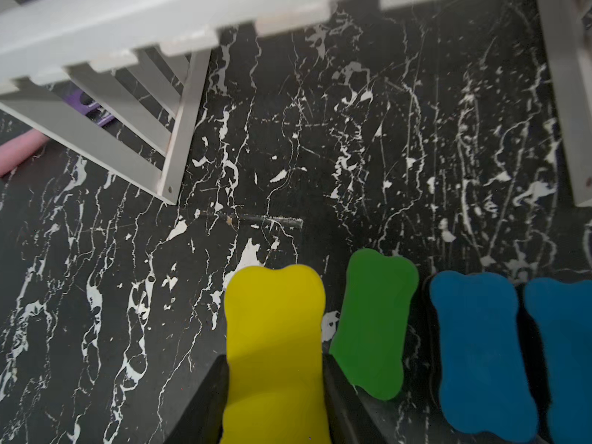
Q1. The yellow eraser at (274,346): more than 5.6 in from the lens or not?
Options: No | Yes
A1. No

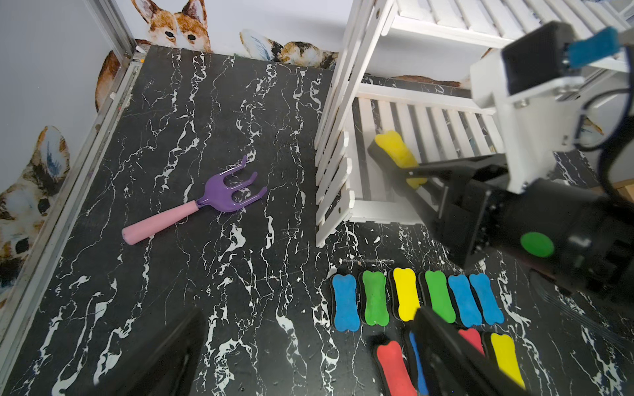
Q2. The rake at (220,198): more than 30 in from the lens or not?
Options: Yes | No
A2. No

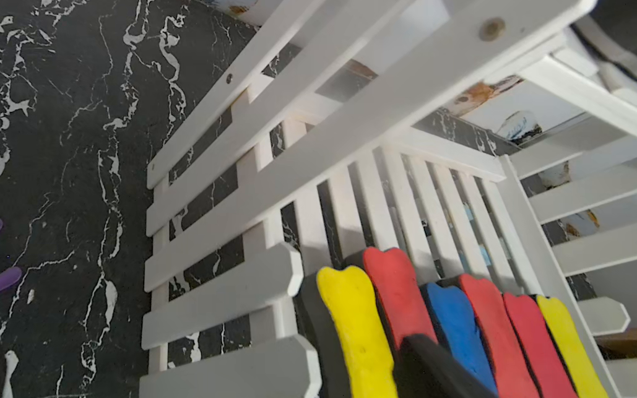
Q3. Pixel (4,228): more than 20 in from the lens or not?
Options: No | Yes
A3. No

